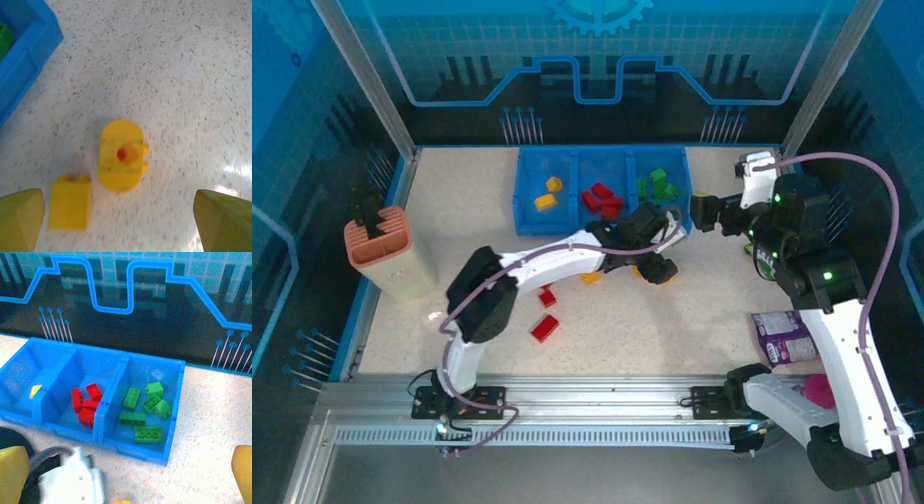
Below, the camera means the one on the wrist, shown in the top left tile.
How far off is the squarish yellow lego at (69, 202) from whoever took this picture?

The photo places the squarish yellow lego at (69, 202) at a depth of 167mm.

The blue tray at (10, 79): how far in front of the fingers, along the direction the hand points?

The blue tray at (10, 79) lies ahead of the gripper tips, along the gripper axis, by 100mm.

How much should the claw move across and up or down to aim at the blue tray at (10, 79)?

Centering the claw on the blue tray at (10, 79) means moving it 90mm to the left and 30mm up.

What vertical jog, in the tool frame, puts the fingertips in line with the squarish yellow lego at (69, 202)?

In the end effector's frame, the squarish yellow lego at (69, 202)'s up/down displacement from the approach line is 59mm down.

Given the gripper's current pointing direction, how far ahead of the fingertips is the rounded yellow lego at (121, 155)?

Looking down the gripper's axis, the fingertips are behind the rounded yellow lego at (121, 155) by 76mm.

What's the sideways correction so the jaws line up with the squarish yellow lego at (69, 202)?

For the fingers to line up with the squarish yellow lego at (69, 202), the hand should shift 39mm to the left.

